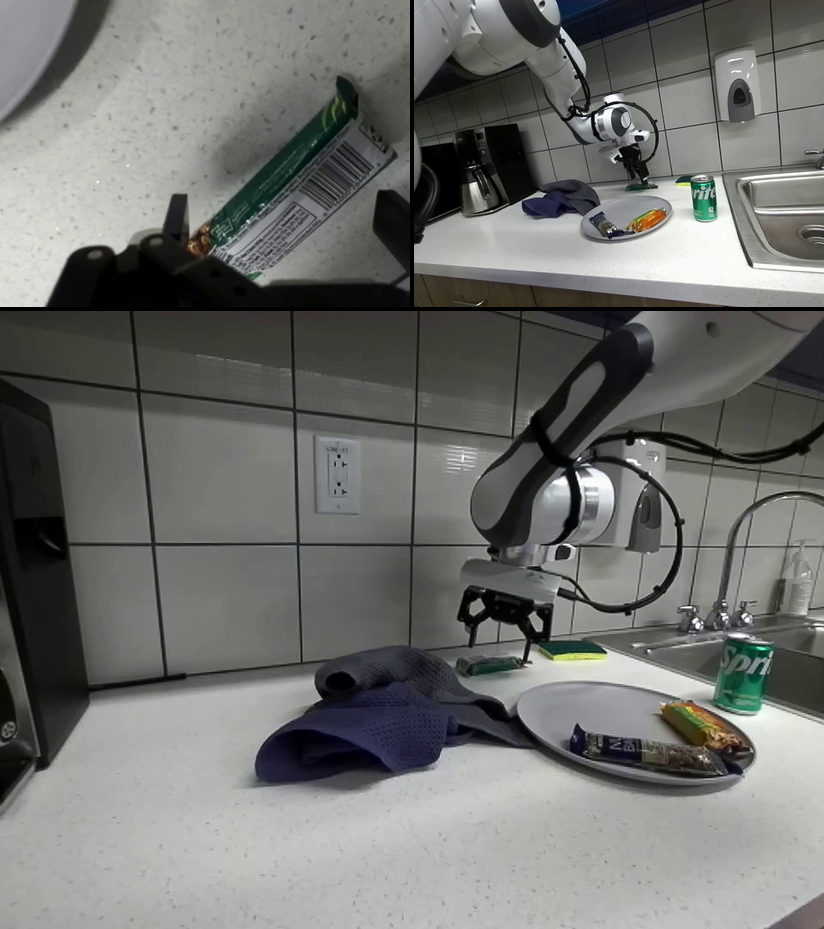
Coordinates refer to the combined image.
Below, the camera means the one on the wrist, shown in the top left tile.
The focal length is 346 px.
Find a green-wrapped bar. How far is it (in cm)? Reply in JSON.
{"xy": [285, 190], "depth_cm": 16.9}
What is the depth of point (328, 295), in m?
0.089
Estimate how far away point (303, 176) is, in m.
0.166
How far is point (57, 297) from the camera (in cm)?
8.7
